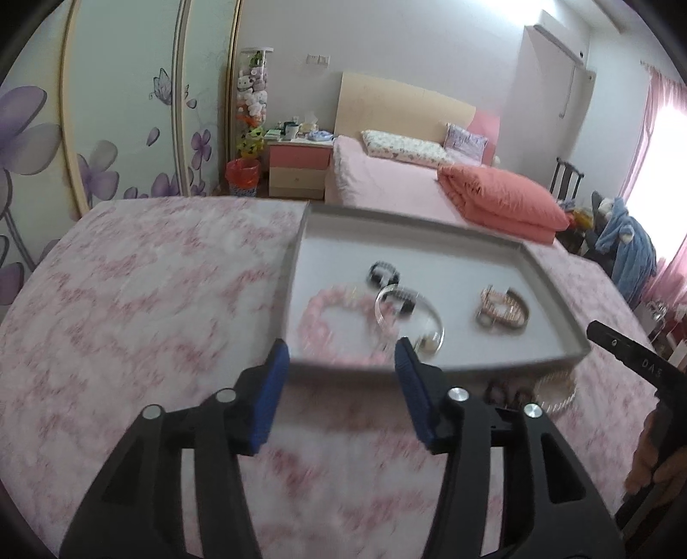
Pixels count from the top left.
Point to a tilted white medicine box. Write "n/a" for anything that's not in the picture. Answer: n/a
What's nearer the camera in this picture, the spot at (462, 327) or the desk @ (142, 310)? Write "n/a" for anything that's not in the picture. Answer: The desk @ (142, 310) is closer.
Is there a grey tray in view? Reply YES or NO. Answer: YES
